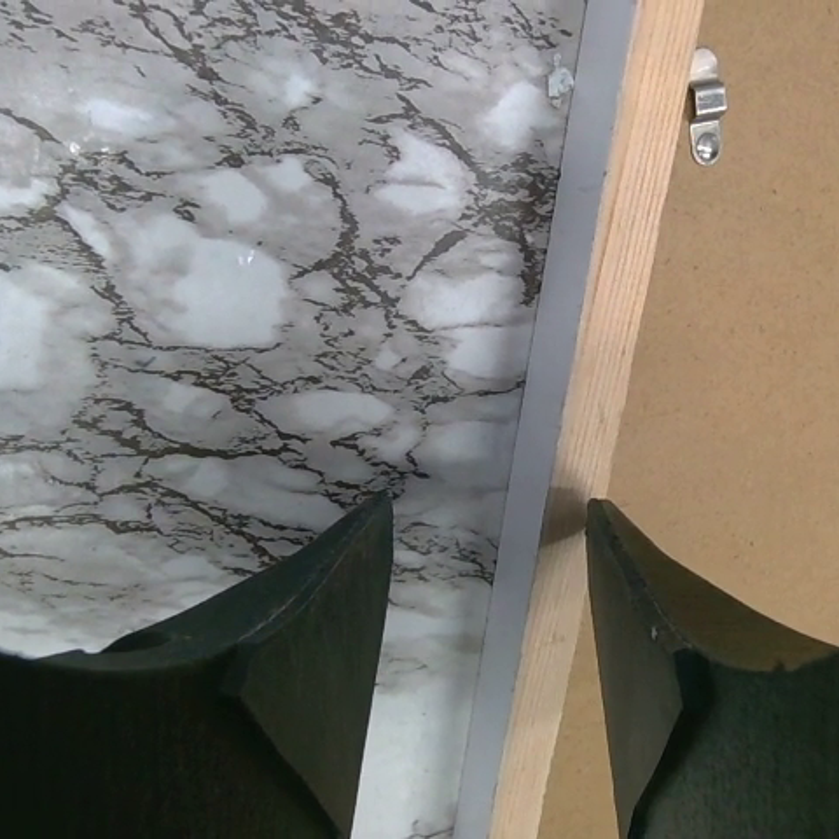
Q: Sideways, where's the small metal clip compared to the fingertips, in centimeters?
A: Best guess: 4.6 centimeters to the right.
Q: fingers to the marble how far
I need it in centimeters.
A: Approximately 7.5 centimeters.
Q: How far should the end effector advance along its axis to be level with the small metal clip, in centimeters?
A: I'd say 6.6 centimeters.
